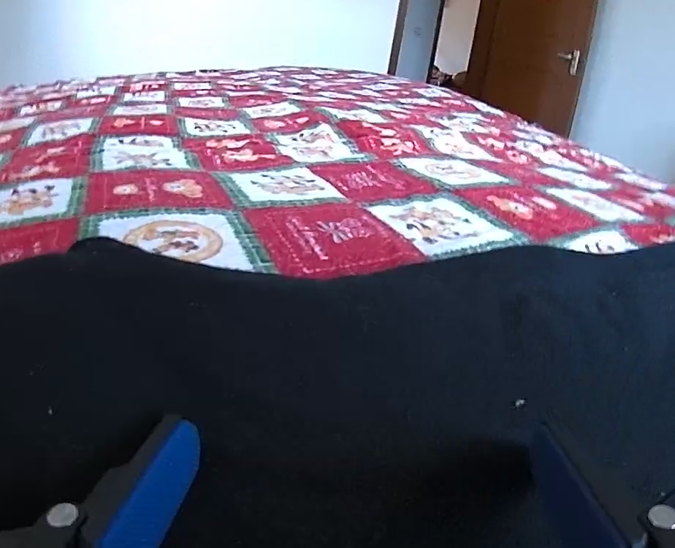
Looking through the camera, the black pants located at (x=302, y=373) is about 5.1 inches away.
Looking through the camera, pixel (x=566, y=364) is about 6.1 inches away.
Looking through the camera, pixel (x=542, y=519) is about 3.9 inches away.
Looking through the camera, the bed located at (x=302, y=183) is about 13.2 inches away.
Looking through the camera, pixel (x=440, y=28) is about 157.6 inches away.
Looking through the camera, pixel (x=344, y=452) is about 4.4 inches away.
